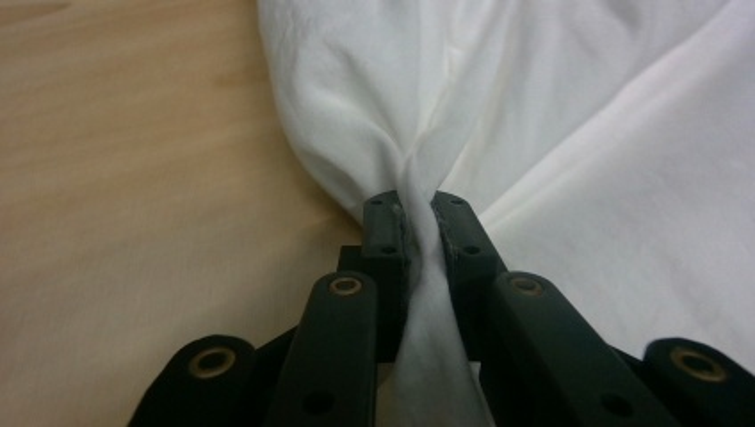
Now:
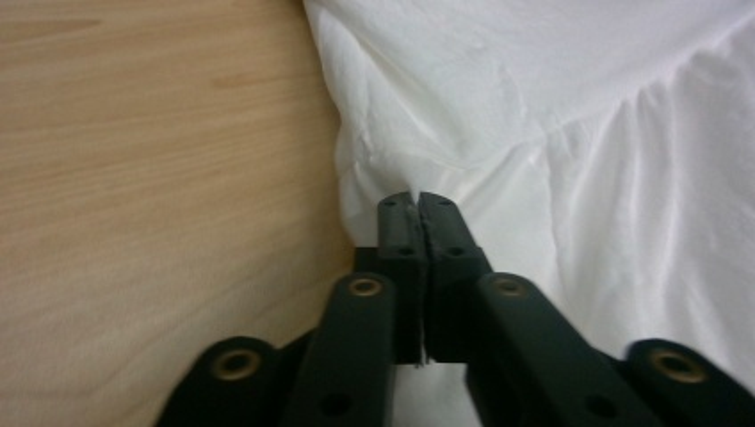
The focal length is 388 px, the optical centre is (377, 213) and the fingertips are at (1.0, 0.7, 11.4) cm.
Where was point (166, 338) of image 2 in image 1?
out of view
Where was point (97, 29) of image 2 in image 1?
[64, 13]
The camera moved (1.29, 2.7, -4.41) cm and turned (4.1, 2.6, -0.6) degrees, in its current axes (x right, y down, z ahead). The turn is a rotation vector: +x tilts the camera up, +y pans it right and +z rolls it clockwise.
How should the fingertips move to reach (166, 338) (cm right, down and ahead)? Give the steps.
Same point in image 1: out of view, so can't triangulate
Depth by eye ≈ 12.0 cm
Right of the camera = (x − centre x) × depth ÷ focal length = (166 − 377) × 12.0 ÷ 388 = -6.5 cm
Down from the camera = (y − centre y) × depth ÷ focal length = (338 − 213) × 12.0 ÷ 388 = 3.9 cm
Offset = (right, down, depth) − fingertips = (-6.5, 3.9, 12.0) − (1.0, 0.7, 11.4) = (-7.5, 3.2, 0.6) cm
Between the fingers? no
